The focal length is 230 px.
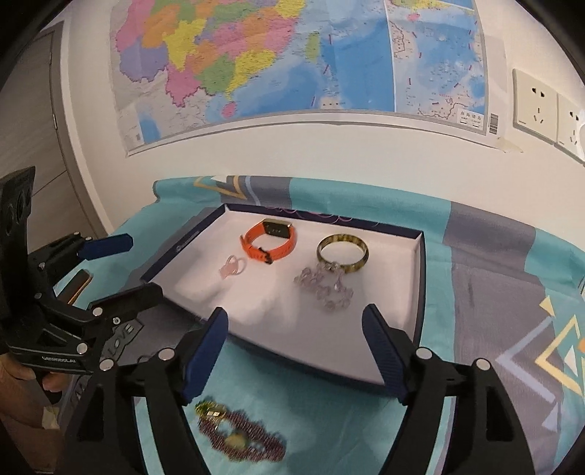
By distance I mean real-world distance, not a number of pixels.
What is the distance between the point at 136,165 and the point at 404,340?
32.02 inches

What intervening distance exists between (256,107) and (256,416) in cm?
40.5

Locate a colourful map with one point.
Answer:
(292, 55)

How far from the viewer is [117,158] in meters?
0.601

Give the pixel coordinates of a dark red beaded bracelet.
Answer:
(243, 437)

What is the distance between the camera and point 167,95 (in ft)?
1.158

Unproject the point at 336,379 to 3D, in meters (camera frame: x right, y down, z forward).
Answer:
(0.031, 0.093, 0.142)

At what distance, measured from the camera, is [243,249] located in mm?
283

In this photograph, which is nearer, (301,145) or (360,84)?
(360,84)

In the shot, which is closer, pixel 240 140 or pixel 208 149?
pixel 240 140

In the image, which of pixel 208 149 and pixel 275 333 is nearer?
pixel 275 333

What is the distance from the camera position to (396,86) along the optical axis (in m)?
0.209

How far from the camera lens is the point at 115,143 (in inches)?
21.76

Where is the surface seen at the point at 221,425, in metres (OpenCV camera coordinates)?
(-0.057, 0.136, 0.131)

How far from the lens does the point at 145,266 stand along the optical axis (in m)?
0.296

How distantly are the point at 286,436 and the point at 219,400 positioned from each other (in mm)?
63

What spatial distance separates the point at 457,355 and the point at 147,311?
1.106 ft

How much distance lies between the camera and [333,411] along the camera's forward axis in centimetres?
13.4

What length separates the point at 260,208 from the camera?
1.060 ft
